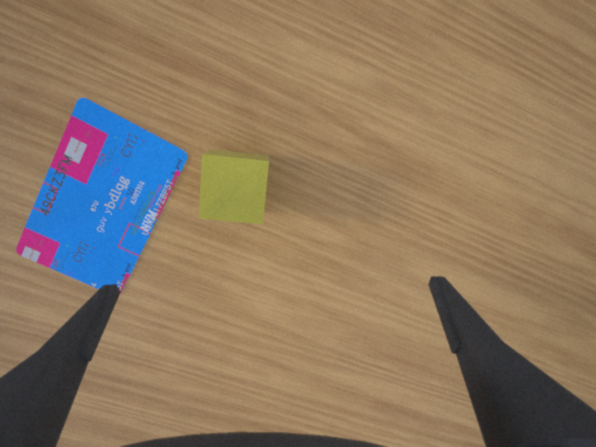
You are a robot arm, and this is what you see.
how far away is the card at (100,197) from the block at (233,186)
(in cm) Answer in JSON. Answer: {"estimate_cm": 7.3}
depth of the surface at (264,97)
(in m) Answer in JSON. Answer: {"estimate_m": 0.175}
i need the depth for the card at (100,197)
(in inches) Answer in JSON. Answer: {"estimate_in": 7.1}
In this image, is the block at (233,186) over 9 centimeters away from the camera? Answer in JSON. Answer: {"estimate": true}
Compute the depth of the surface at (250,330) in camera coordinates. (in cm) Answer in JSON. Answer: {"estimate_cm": 20.7}
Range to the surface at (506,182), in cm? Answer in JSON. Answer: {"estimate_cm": 19.7}
